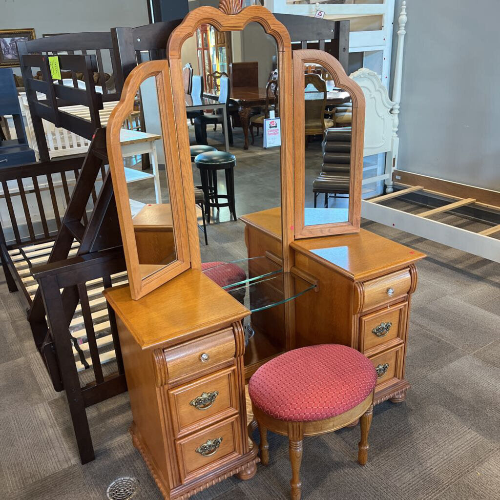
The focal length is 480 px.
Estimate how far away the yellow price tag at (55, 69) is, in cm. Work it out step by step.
Opposite edges: (52, 56), (56, 80)
Physical size ≈ 11.4 cm
Apparent size = √((56 - 52)² + (80 - 56)²) = 24 px
Distance = focal length · physical size / apparent size = 480 · 11.4 / 24 = 228.0 cm
